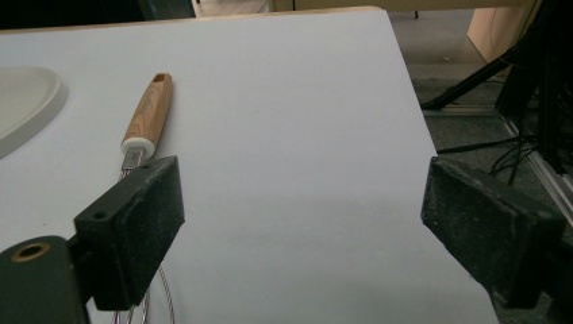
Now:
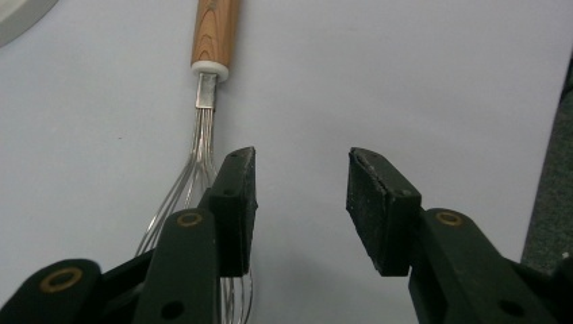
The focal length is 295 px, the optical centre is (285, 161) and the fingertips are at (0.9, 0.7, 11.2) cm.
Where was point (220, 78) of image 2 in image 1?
[147, 154]
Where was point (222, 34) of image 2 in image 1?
[149, 122]
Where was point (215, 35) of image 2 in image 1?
[142, 123]
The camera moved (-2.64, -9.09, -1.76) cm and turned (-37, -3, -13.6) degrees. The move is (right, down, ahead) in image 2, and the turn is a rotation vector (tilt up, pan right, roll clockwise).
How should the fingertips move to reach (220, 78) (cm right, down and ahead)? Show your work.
Match in image 1: (147, 154)
Lens distortion: small
Corrected for the turn = (147, 154) rotated by (37, 3, 13.6) degrees = (160, -113)
Disparity in y = -113 − 78 = -191 px
Pixels from centre = -113 − 161 = -274 px
Depth = (focal length × move down − pixels from centre × move ahead) ÷ disparity = (295 × (-9.09) − (-274) × (-1.76)) ÷ (-191) = (-2681.55 − 482.24) ÷ (-191) = -3163.79 ÷ (-191) = 16.6 cm
Right of the camera = (x − centre x) × depth ÷ focal length = (220 − 285) × 16.6 ÷ 295 = -3.7 cm
Down from the camera = (y − centre y) × depth ÷ focal length = (78 − 161) × 16.6 ÷ 295 = -4.7 cm
From the fingertips = (right, down, depth) − fingertips = (-3.7, -4.7, 16.6) − (0.9, 0.7, 11.2) = (-4.6, -5.4, 5.4) cm
Between the fingers? no
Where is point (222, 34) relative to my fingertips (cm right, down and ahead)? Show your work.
Match in image 1: (149, 122)
Lens distortion: small
Corrected for the turn = (149, 122) rotated by (37, 3, 13.6) degrees = (160, -173)
Disparity in y = -173 − 34 = -207 px
Pixels from centre = -173 − 161 = -334 px
Depth = (focal length × move down − pixels from centre × move ahead) ÷ disparity = (295 × (-9.09) − (-334) × (-1.76)) ÷ (-207) = (-2681.55 − 587.84) ÷ (-207) = -3269.39 ÷ (-207) = 15.8 cm
Right of the camera = (x − centre x) × depth ÷ focal length = (222 − 285) × 15.8 ÷ 295 = -3.4 cm
Down from the camera = (y − centre y) × depth ÷ focal length = (34 − 161) × 15.8 ÷ 295 = -6.8 cm
From the fingertips = (right, down, depth) − fingertips = (-3.4, -6.8, 15.8) − (0.9, 0.7, 11.2) = (-4.3, -7.5, 4.6) cm
Between the fingers? no
